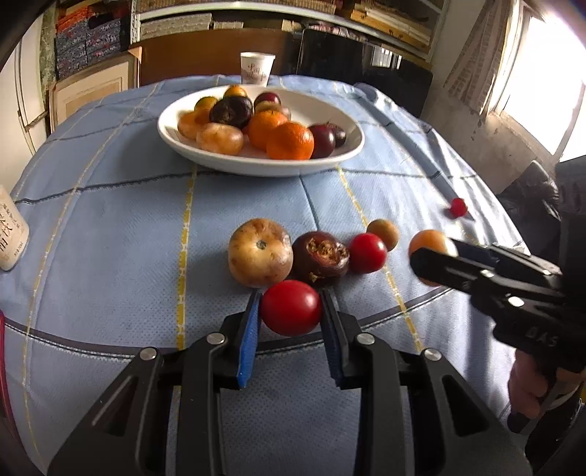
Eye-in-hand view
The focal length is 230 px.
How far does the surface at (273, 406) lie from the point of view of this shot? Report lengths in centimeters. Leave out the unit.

10.1

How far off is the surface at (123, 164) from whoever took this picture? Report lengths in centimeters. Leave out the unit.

19.9

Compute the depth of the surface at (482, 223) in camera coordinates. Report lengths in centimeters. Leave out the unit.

25.2

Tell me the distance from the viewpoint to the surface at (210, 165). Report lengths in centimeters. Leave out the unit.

18.2

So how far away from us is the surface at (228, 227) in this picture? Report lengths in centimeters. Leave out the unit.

17.1

